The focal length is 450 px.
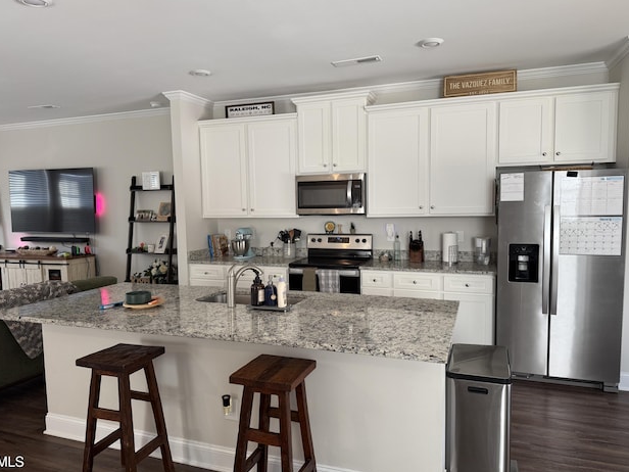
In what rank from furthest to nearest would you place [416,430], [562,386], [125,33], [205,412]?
[562,386], [125,33], [205,412], [416,430]

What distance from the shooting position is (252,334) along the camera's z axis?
2.05 m

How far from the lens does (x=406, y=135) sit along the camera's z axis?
4196mm

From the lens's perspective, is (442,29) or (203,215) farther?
(203,215)

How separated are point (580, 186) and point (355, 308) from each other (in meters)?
2.09

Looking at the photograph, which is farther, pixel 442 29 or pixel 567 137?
pixel 567 137

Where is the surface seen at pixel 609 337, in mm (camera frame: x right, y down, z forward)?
(2226, 768, 3433)

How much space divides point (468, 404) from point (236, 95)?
149 inches

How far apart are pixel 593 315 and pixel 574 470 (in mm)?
1363

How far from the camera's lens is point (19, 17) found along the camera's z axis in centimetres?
273

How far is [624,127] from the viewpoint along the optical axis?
3496 mm

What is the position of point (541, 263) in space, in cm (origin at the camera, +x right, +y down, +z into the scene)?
(176, 21, 352)

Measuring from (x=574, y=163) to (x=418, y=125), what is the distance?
1.34m

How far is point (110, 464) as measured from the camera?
8.58 feet

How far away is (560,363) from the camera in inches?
140

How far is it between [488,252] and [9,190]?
251 inches

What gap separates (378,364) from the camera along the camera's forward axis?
2170mm

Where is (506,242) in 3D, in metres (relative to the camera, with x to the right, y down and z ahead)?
(1.53, 0.05, 3.62)

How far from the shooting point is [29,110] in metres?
5.41

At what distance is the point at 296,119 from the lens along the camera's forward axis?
4543mm

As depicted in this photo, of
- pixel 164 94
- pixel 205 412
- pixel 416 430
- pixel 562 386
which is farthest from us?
pixel 164 94

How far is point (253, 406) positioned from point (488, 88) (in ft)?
10.7
